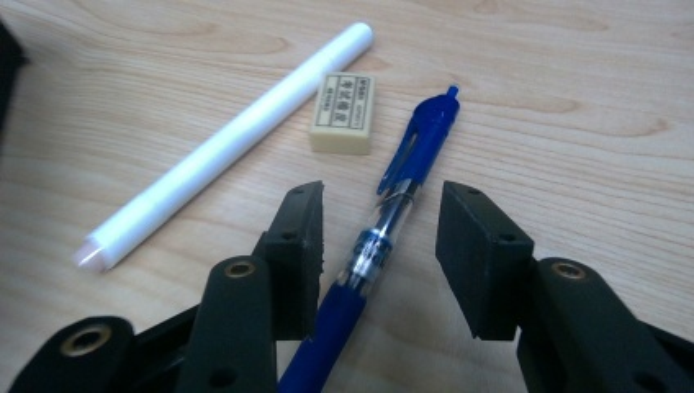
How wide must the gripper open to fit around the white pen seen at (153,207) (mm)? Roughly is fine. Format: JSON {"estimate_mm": 12}
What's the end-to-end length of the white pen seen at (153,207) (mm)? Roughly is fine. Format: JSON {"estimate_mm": 143}
